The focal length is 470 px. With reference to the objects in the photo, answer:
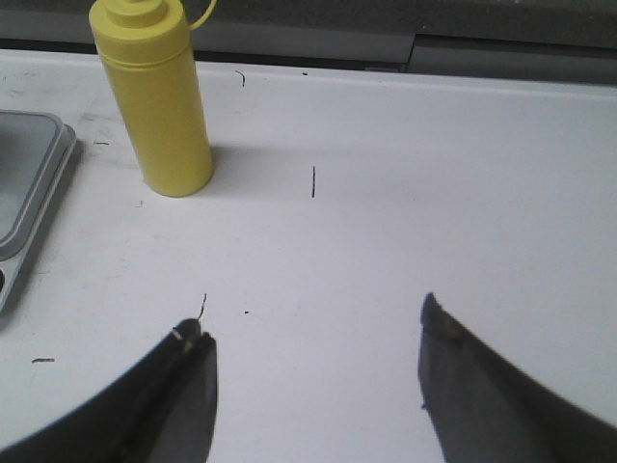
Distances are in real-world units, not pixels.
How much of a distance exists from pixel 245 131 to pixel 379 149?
0.137m

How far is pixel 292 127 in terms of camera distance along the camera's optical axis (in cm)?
48.8

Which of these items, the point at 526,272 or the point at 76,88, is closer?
the point at 526,272

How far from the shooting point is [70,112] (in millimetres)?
483

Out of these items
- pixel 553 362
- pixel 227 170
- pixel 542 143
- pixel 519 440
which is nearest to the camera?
pixel 519 440

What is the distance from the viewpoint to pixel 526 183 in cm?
45.9

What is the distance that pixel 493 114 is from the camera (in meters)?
0.513

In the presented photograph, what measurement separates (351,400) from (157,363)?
0.898 feet

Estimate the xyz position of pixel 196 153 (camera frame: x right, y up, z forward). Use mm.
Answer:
(-92, 56, 398)

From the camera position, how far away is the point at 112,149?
0.458 m

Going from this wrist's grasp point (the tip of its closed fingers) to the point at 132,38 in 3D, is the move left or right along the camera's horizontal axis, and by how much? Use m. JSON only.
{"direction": "left", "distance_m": 0.110}

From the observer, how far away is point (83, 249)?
1.295 feet

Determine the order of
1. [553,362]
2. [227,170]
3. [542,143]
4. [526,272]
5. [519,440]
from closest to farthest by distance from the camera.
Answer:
[519,440]
[553,362]
[526,272]
[227,170]
[542,143]

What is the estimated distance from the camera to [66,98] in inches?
19.41

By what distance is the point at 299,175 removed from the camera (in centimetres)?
45.4

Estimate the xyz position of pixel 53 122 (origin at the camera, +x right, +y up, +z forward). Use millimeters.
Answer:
(-223, 86, 423)

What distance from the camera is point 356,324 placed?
1.212ft

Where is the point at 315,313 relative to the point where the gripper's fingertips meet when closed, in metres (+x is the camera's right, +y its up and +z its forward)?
(0.005, -0.042, 0.256)

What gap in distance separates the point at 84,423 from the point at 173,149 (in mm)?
327

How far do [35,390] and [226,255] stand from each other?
0.536 ft

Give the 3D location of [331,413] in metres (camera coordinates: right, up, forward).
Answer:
(0.018, -0.134, 0.331)

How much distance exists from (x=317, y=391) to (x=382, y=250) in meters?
0.132

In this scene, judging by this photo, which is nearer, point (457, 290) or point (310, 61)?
point (457, 290)

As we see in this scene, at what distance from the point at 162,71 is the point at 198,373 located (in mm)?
264

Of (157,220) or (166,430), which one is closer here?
(166,430)

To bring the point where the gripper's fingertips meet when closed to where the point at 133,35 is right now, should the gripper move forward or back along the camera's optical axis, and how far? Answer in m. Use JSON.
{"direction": "forward", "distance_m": 0.181}

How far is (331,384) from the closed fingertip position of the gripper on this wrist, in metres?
0.242
